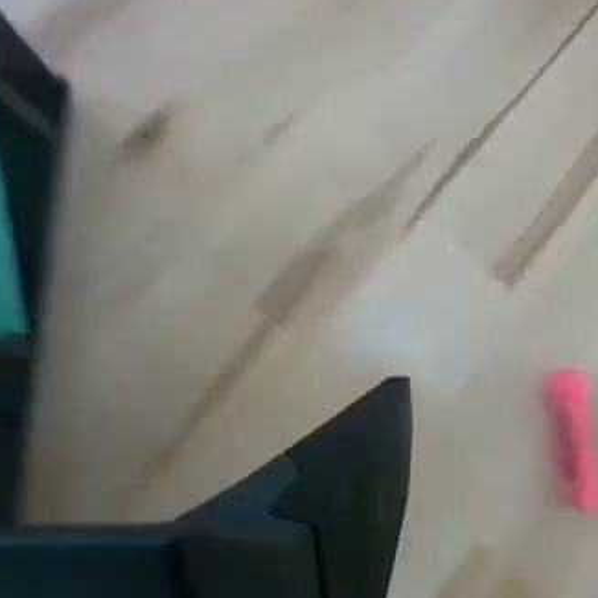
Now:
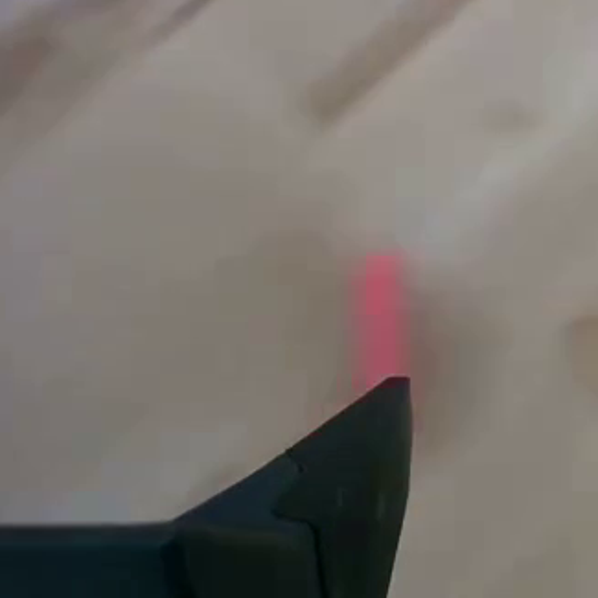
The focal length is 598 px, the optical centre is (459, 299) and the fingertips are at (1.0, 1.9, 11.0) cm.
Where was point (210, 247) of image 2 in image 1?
[445, 382]
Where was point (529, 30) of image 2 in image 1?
out of view
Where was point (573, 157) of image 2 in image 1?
out of view
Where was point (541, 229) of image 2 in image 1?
out of view
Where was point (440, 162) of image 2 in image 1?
[590, 299]
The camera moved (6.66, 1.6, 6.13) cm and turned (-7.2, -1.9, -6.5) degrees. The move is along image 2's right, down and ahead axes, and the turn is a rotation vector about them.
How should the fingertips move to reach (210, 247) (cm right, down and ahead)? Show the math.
In image 1: (445, 382)
Lens distortion: small
With the camera's turn undone = (445, 382) rotated by (7.2, 1.9, 6.5) degrees = (460, 305)
Disparity in x = 460 − 210 = 250 px
Pixels from centre = 460 − 459 = 1 px
Depth = (focal length × move right − pixels from centre × move ahead) ÷ disparity = (598 × 6.66 − 1 × 6.13) ÷ 250 = (3982.68 − 6.13) ÷ 250 = 3976.55 ÷ 250 = 15.9 cm
Right of the camera = (x − centre x) × depth ÷ focal length = (210 − 459) × 15.9 ÷ 598 = -6.6 cm
Down from the camera = (y − centre y) × depth ÷ focal length = (247 − 299) × 15.9 ÷ 598 = -1.4 cm
Offset = (right, down, depth) − fingertips = (-6.6, -1.4, 15.9) − (1.0, 1.9, 11.0) = (-7.6, -3.3, 4.9) cm
Would the fingertips close on that exact spot? no
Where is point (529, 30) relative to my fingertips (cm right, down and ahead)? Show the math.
In image 1: out of view, so can't triangulate
Depth by eye ≈ 17.6 cm
Right of the camera = (x − centre x) × depth ÷ focal length = (529 − 459) × 17.6 ÷ 598 = 2.1 cm
Down from the camera = (y − centre y) × depth ÷ focal length = (30 − 299) × 17.6 ÷ 598 = -7.9 cm
Offset = (right, down, depth) − fingertips = (2.1, -7.9, 17.6) − (1.0, 1.9, 11.0) = (1.1, -9.8, 6.6) cm
Would the fingertips close on that exact spot? no
